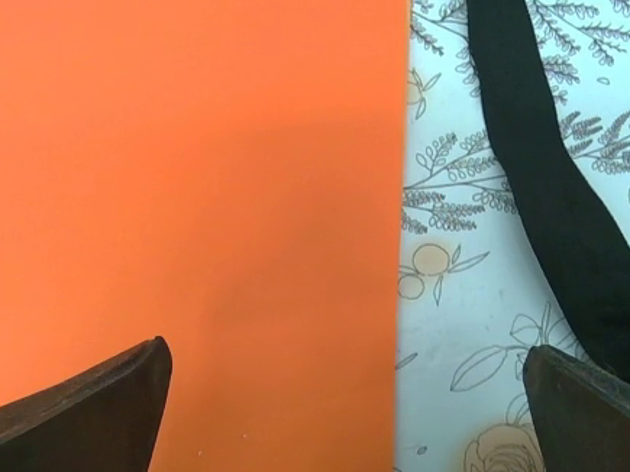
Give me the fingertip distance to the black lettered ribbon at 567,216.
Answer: Roughly 85 mm
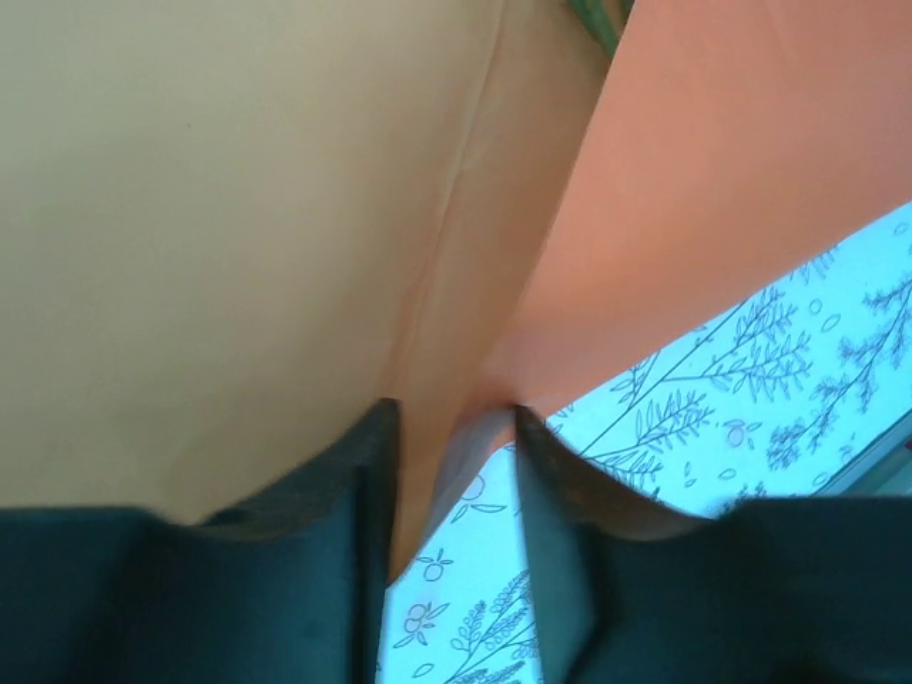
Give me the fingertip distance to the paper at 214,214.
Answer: Roughly 80 mm
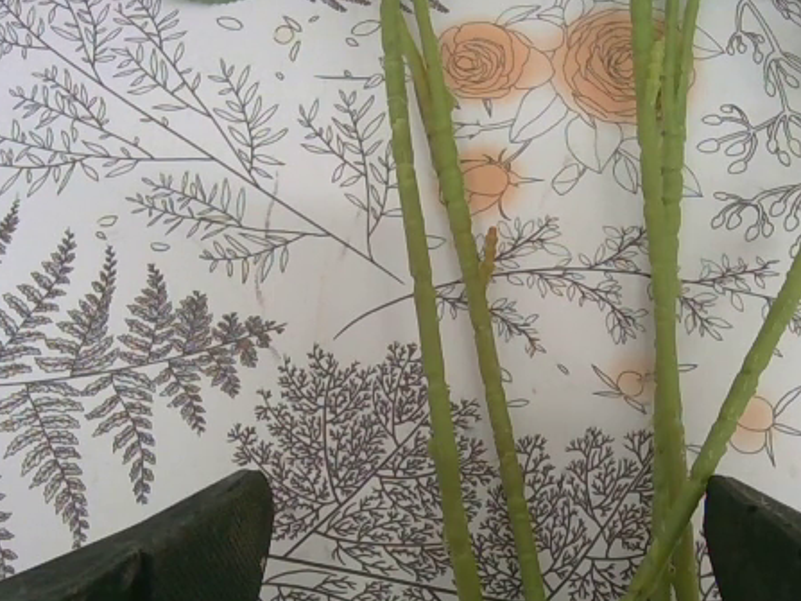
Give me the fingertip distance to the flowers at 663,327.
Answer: Roughly 63 mm
